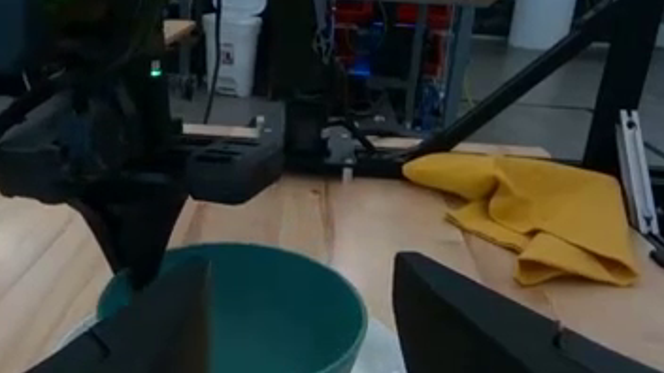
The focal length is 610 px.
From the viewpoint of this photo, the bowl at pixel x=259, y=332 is 40 cm away.
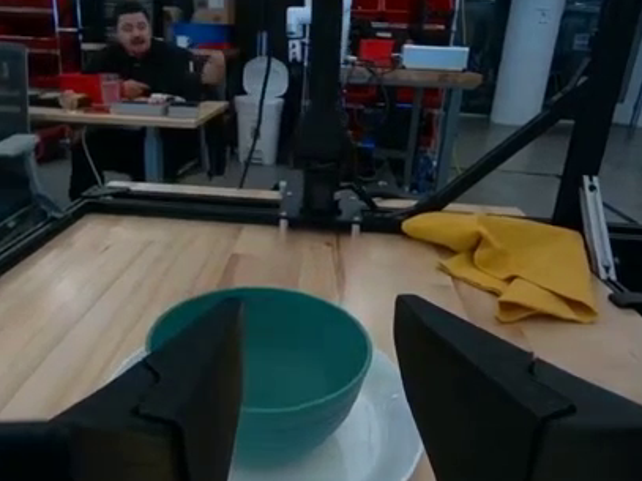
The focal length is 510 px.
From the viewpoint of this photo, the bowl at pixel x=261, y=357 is 41 cm away.
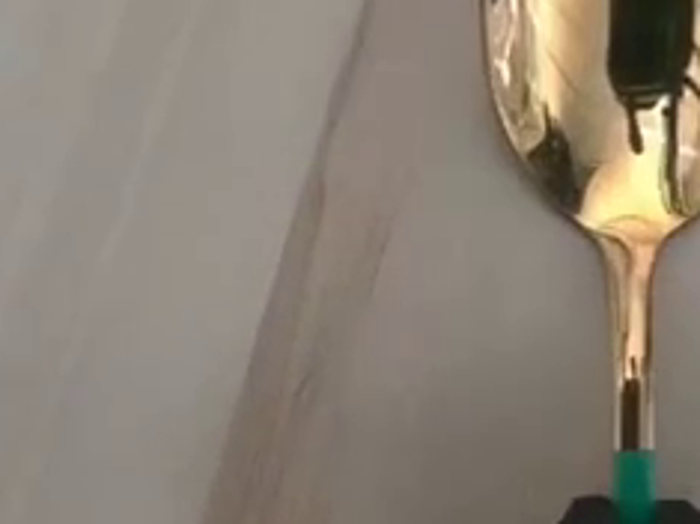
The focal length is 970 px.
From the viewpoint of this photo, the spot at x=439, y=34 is 12 cm away.
